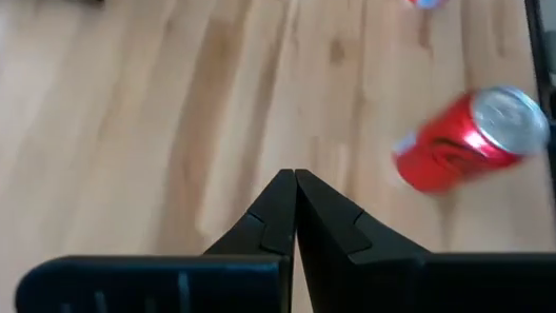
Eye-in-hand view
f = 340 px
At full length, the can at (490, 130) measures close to 126 mm.
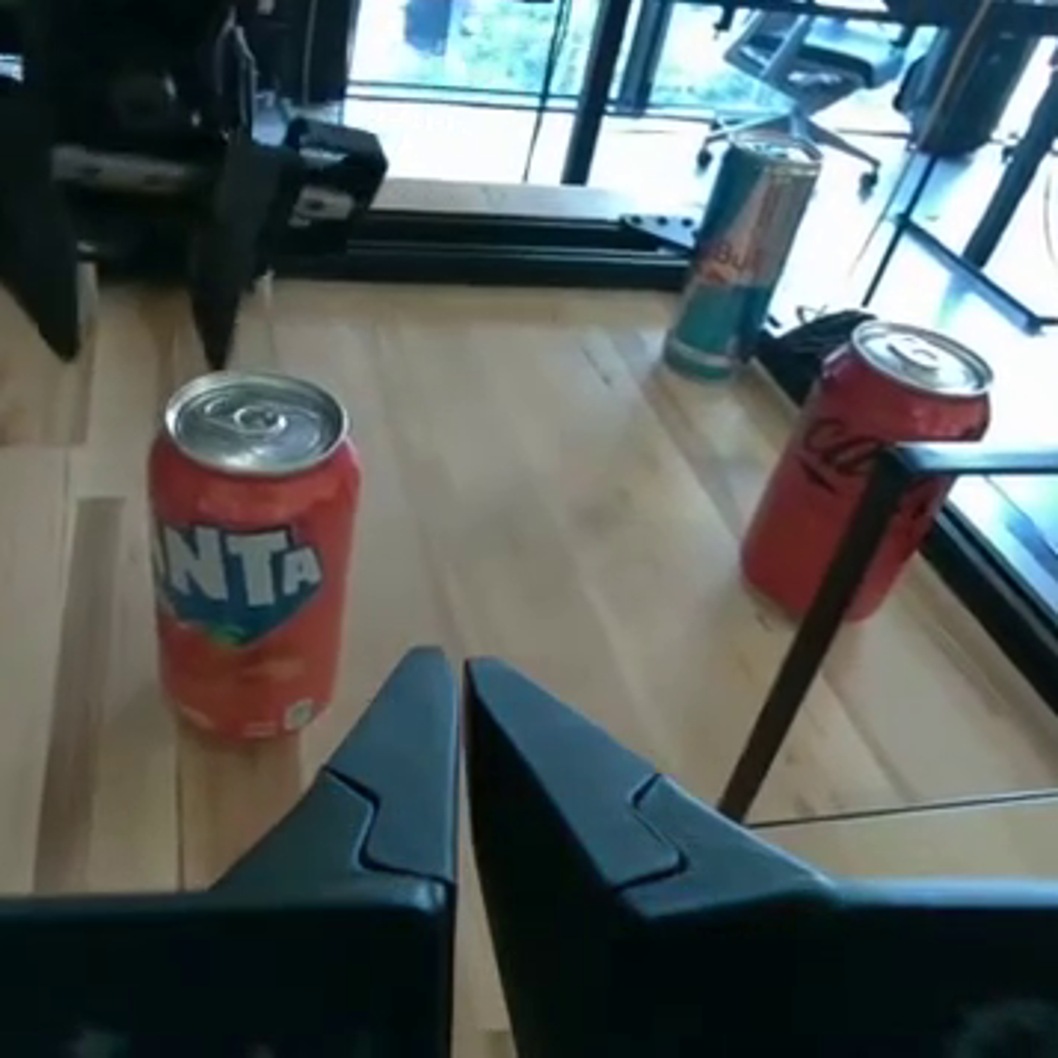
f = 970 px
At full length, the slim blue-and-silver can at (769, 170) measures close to 138 mm.
